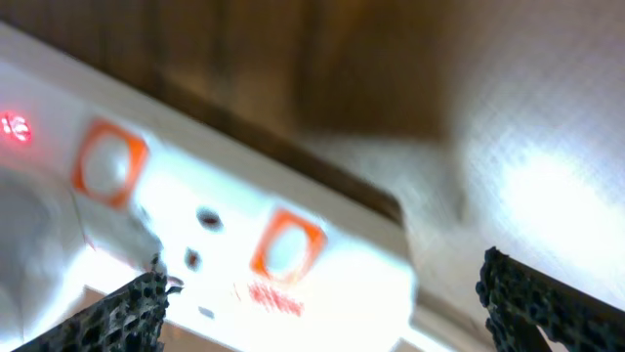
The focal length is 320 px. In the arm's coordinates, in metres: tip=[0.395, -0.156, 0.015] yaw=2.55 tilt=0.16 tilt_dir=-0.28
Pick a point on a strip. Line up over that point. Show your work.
Strip: at (292, 274)
Spot straight below the gripper: (309, 291)
Offset right in the image: about -0.005 m
Offset up in the image: about 0.007 m
Image right, in the arm's axes = (cos(yaw), sin(yaw)) = (cos(2.55), sin(2.55)) = (-0.830, 0.558)
Image up, in the arm's axes = (-sin(yaw), cos(yaw)) = (-0.558, -0.830)
Move = offset right * image right + offset up * image up = -0.005 * (-0.830, 0.558) + 0.007 * (-0.558, -0.830) = (0.000, -0.009) m
Goal = tip + move = (0.395, -0.156) + (0.000, -0.009) = (0.395, -0.165) m
Distance to move = sqrt(0.000^2 + (-0.009)^2) = 0.009 m
Lined up to begin with (within 0.02 m)? 0.009 < 0.02, so yes
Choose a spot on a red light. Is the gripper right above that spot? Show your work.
Red light: at (15, 127)
Spot straight below the gripper: (309, 291)
Offset right in the image: about -0.079 m
Offset up in the image: about 0.047 m
Image right, in the arm's axes = (cos(yaw), sin(yaw)) = (cos(2.55), sin(2.55)) = (-0.830, 0.558)
Image up, in the arm's axes = (-sin(yaw), cos(yaw)) = (-0.558, -0.830)
Move = offset right * image right + offset up * image up = -0.079 * (-0.830, 0.558) + 0.047 * (-0.558, -0.830) = (0.039, -0.083) m
Goal = tip + move = (0.395, -0.156) + (0.039, -0.083) = (0.434, -0.239) m
Distance to move = sqrt(0.039^2 + (-0.083)^2) = 0.092 m
Lined up (within 0.02 m)? 0.092 >= 0.02, so no
